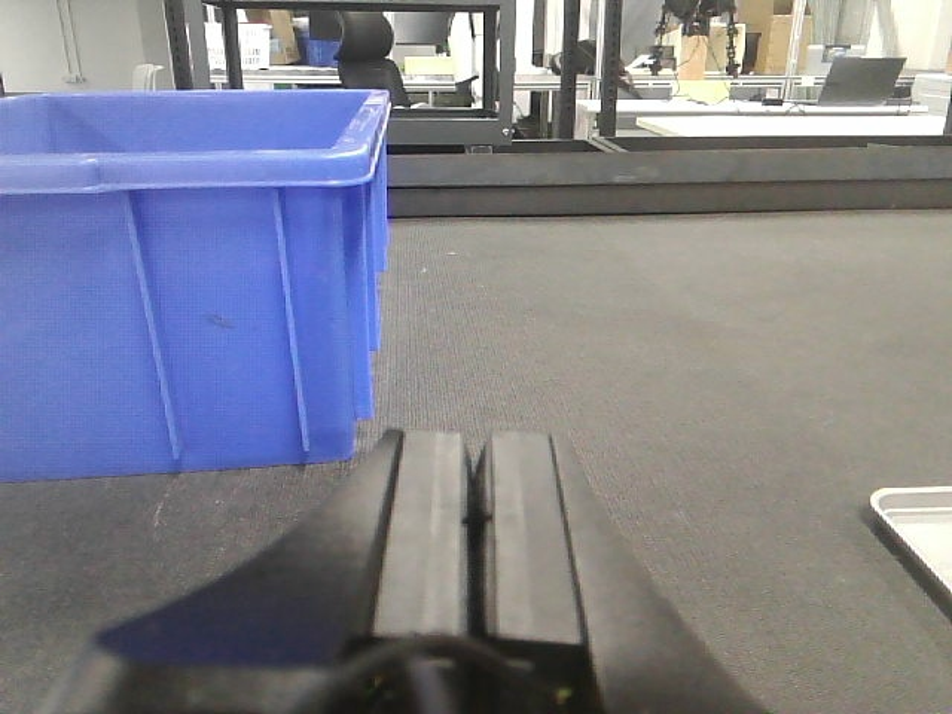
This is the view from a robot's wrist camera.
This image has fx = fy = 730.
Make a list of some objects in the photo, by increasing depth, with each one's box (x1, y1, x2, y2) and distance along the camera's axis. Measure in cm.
blue plastic bin: [0, 89, 388, 480]; 34.8 cm
white tray: [870, 486, 952, 598]; 35.7 cm

